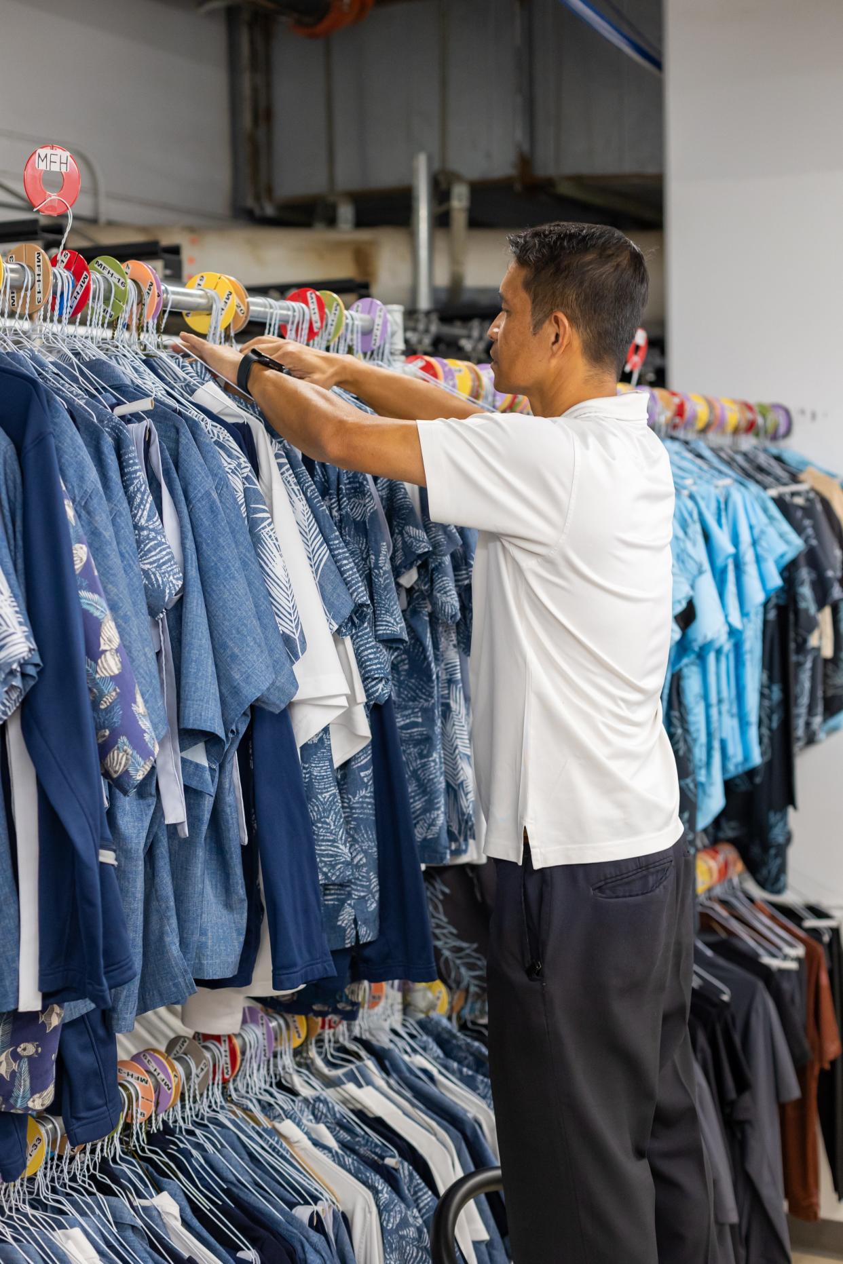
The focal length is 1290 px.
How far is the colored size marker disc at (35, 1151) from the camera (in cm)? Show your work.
Endpoints: (33, 1116), (29, 1177)
Actual size ≈ 9.1 cm
Size in pixels = √((33 - 29)² + (1177 - 1116)²) = 61 px
Depth = focal length × actual size / size in pixels = 1290 × 9.1 / 61 = 192.4 cm
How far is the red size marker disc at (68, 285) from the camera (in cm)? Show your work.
Endpoints: (72, 250), (71, 321)
Actual size ≈ 10.4 cm
Size in pixels = √((72 - 71)² + (321 - 250)²) = 71 px
Depth = focal length × actual size / size in pixels = 1290 × 10.4 / 71 = 189.0 cm
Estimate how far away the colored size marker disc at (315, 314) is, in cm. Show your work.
Endpoints: (294, 290), (318, 335)
Actual size ≈ 8.9 cm
Size in pixels = √((318 - 294)² + (335 - 290)²) = 51 px
Depth = focal length × actual size / size in pixels = 1290 × 8.9 / 51 = 225.1 cm
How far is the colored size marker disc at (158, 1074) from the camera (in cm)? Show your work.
Endpoints: (145, 1049), (172, 1107)
Actual size ≈ 10.8 cm
Size in pixels = √((172 - 145)² + (1107 - 1049)²) = 64 px
Depth = focal length × actual size / size in pixels = 1290 × 10.8 / 64 = 217.7 cm
